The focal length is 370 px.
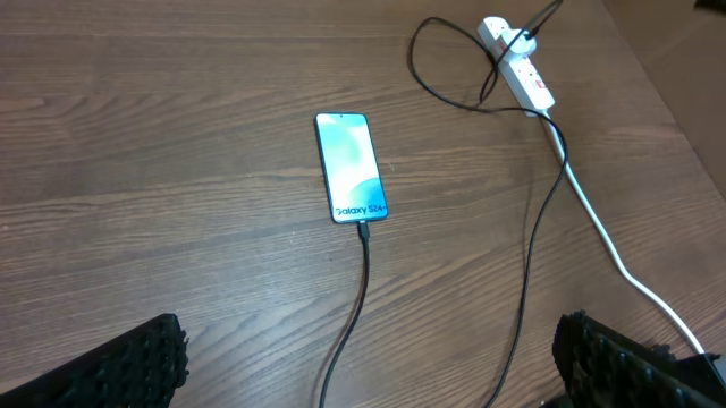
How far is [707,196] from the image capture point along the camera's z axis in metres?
0.761

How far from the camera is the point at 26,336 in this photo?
0.323m

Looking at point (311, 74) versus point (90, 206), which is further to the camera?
point (311, 74)

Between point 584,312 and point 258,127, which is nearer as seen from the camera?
point 258,127

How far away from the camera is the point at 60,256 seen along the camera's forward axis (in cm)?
35.3

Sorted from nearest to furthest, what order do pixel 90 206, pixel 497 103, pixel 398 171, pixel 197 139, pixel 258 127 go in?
pixel 90 206 < pixel 197 139 < pixel 258 127 < pixel 398 171 < pixel 497 103

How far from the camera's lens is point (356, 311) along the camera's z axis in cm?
42.9

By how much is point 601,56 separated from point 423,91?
0.520 meters

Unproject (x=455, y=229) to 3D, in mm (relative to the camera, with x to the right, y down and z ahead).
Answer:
(128, 35, 518)

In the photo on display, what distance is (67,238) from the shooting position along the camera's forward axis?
0.360 metres

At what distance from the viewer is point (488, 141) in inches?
23.74

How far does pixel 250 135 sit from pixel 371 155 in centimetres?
16.1

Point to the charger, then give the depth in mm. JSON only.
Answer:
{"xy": [365, 266], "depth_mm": 450}

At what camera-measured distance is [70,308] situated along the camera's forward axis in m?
0.340

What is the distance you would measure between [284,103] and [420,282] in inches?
11.77

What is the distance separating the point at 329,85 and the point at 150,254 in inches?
12.74

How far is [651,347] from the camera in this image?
22.01 inches

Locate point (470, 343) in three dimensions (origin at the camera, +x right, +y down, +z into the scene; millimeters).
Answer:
(134, 175, 462)
